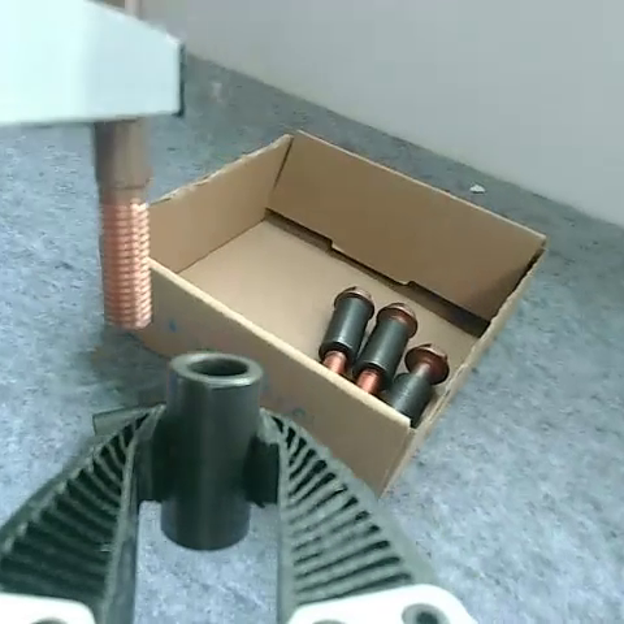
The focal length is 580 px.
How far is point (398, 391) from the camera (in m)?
0.251
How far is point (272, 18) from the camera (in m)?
0.505
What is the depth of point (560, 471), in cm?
24.8
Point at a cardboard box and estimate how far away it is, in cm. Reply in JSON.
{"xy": [256, 243], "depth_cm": 34.6}
